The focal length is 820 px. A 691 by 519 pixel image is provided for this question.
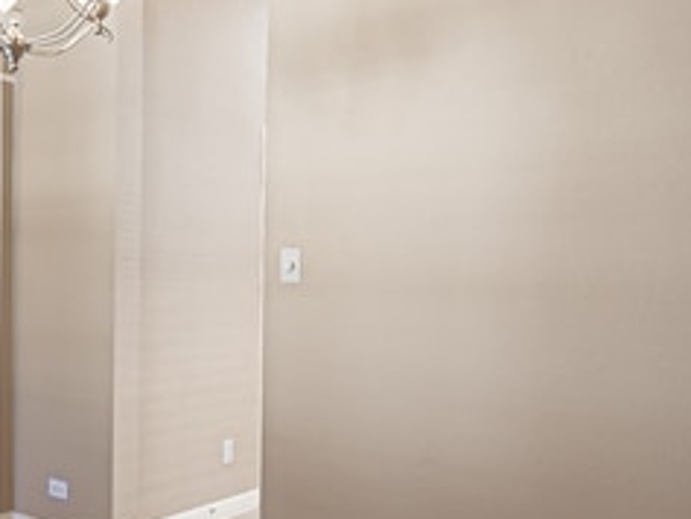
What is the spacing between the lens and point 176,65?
4087 millimetres

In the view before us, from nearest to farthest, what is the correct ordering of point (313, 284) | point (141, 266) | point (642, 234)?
1. point (642, 234)
2. point (313, 284)
3. point (141, 266)

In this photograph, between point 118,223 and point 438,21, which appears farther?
point 118,223

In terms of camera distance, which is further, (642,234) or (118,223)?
(118,223)

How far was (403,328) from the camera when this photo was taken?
3015 mm

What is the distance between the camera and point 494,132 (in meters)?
2.88

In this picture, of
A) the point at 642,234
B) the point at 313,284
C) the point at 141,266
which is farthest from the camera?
the point at 141,266

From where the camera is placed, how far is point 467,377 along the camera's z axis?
2908mm

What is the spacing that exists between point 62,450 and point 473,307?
217 cm

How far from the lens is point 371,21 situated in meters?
3.10

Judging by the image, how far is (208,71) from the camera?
429cm

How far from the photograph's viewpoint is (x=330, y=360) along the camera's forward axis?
124 inches

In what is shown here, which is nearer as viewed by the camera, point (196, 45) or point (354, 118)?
point (354, 118)

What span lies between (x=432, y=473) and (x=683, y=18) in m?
1.59

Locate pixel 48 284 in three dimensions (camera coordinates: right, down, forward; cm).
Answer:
(-150, 12, 388)

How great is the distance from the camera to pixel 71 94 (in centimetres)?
381

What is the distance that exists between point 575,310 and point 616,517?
2.07ft

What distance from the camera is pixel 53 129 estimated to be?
3.87 meters

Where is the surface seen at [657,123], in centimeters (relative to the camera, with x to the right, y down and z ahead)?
(85, -38, 267)

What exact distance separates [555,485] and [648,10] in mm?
1450

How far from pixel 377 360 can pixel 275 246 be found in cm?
61

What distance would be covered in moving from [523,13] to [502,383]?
1188 mm

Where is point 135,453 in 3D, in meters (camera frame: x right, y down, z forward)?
(-1.03, 0.95, 3.82)
